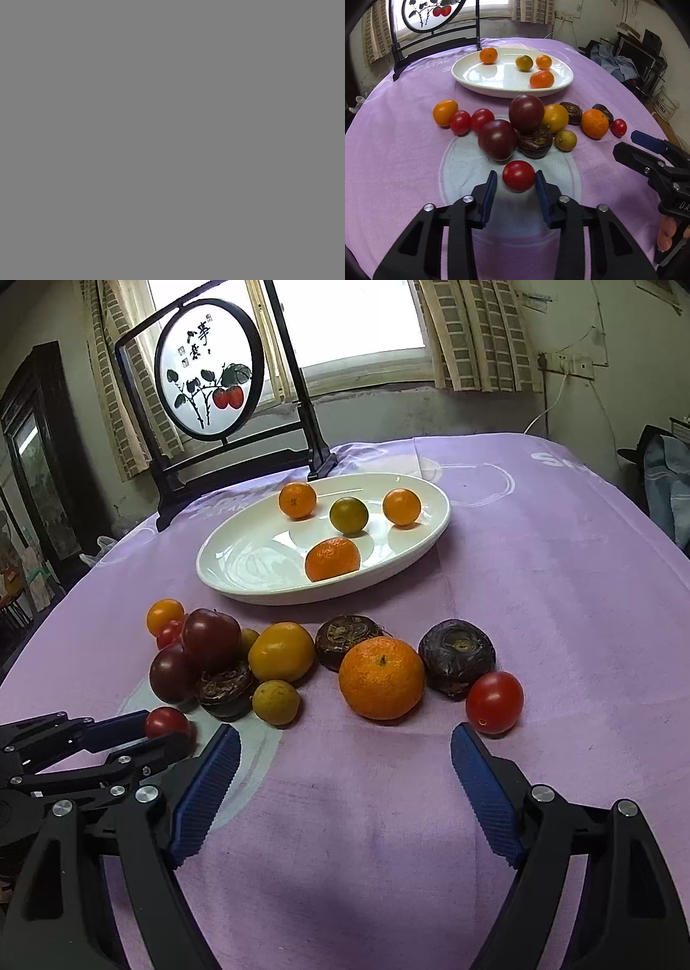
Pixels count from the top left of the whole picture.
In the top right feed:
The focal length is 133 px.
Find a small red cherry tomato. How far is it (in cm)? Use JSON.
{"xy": [518, 176], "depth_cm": 10.8}
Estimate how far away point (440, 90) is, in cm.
22.4
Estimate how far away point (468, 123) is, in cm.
15.5
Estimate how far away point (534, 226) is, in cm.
10.3
